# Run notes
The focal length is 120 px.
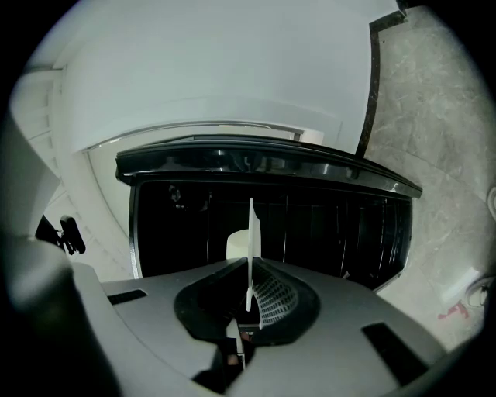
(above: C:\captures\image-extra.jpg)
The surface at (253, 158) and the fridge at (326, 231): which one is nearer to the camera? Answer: The surface at (253, 158).
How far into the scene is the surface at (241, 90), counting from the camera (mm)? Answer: 430 millimeters.
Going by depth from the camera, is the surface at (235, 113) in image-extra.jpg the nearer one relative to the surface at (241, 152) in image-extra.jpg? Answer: No.
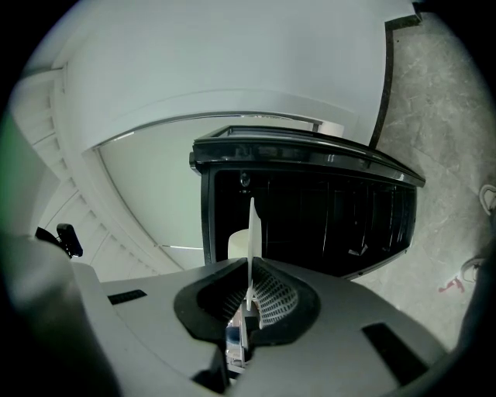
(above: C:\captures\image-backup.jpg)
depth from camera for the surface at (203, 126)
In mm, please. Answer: 782 millimeters.
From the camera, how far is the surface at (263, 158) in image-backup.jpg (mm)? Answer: 235 millimeters.
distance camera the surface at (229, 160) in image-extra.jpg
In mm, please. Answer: 183 millimeters.
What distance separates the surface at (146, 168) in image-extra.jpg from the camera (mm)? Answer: 173 millimeters.
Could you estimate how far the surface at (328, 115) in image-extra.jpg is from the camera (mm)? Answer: 491 millimeters.
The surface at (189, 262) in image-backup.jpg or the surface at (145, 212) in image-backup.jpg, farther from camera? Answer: The surface at (189, 262) in image-backup.jpg.
